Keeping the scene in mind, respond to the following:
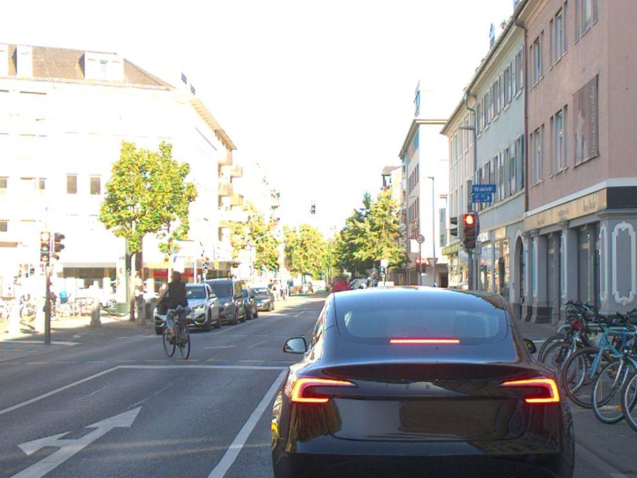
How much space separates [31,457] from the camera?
9.25 m

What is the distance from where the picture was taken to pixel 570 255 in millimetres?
31982

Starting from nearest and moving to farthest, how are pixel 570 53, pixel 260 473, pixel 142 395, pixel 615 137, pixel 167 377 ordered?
pixel 260 473 → pixel 142 395 → pixel 167 377 → pixel 615 137 → pixel 570 53

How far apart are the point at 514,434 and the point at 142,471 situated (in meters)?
3.94

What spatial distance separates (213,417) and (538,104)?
27565mm

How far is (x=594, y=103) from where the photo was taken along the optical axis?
93.8ft

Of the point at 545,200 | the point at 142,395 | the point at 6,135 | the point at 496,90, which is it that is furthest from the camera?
the point at 6,135

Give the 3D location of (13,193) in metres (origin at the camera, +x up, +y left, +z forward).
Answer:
(3.25, 23.20, 81.46)

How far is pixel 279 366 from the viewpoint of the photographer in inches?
730

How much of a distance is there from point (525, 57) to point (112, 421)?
103 feet

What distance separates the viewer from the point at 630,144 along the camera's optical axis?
88.3ft

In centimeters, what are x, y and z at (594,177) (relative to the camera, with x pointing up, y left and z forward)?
(166, -773, 2886)

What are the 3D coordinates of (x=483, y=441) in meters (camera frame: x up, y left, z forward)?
(-1.05, -0.90, 5.60)

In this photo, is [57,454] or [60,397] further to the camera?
[60,397]

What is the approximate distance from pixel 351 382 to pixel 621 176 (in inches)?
893

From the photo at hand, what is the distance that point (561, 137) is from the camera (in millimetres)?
33961

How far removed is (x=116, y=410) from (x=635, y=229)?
17706mm

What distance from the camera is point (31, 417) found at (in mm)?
12450

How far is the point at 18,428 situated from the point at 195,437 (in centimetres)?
234

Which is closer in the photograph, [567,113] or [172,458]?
[172,458]

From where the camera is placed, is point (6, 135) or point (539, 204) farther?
point (6, 135)

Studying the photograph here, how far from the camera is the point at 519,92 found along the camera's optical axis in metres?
41.8

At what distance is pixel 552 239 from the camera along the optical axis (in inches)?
1453
